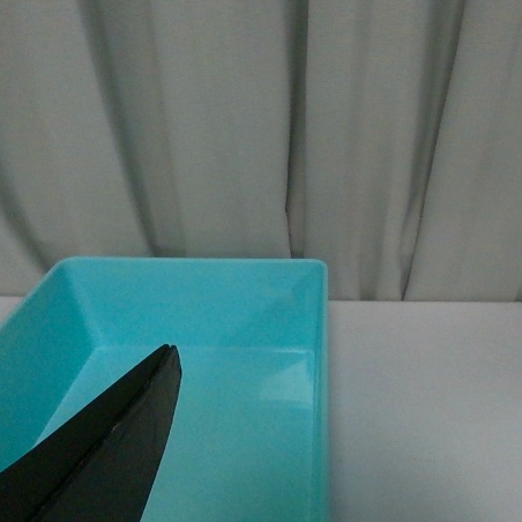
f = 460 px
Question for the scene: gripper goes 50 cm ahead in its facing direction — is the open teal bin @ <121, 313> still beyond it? no
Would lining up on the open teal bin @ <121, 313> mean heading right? no
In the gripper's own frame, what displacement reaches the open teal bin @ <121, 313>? left 19.6 cm, down 20.3 cm and forward 27.5 cm
